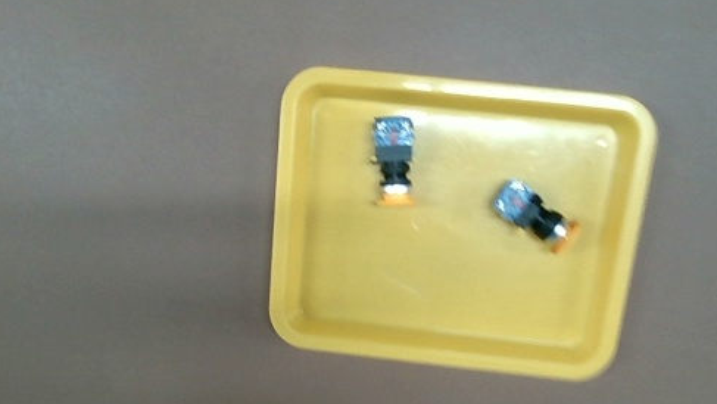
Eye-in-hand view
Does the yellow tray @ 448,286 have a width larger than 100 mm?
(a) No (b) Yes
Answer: (b) Yes
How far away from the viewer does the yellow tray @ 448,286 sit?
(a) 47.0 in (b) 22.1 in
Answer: (b) 22.1 in
